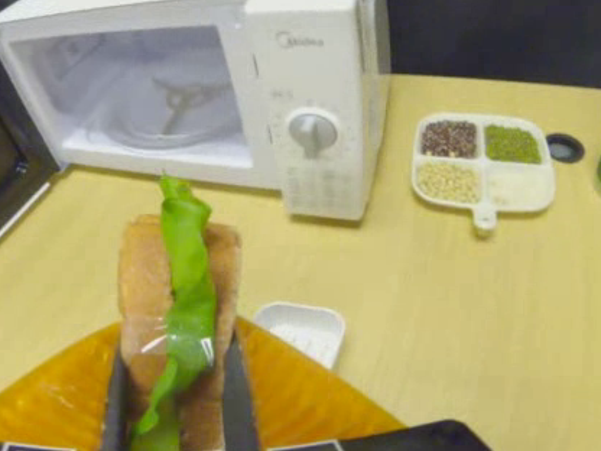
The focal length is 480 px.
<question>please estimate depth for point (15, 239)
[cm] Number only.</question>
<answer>48.5</answer>
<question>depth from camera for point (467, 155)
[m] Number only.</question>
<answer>0.495</answer>
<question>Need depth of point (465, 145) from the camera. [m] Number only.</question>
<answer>0.507</answer>
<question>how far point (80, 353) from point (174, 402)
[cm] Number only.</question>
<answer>3.2</answer>
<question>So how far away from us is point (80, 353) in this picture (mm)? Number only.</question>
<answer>118</answer>
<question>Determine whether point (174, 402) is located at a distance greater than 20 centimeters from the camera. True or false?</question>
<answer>False</answer>
